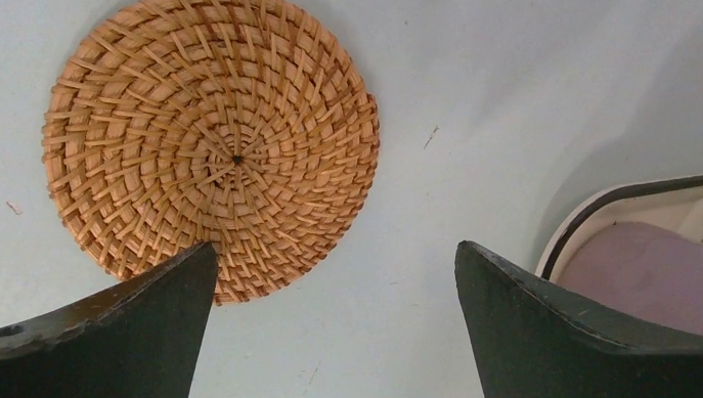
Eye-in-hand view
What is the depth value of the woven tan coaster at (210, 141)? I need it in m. Approx. 0.139 m.
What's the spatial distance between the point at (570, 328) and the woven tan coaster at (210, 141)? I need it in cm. Approx. 11.2 cm.
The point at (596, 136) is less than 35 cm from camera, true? Yes.
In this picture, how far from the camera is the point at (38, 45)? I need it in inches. Approx. 4.5 in.
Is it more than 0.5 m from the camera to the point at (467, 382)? No.
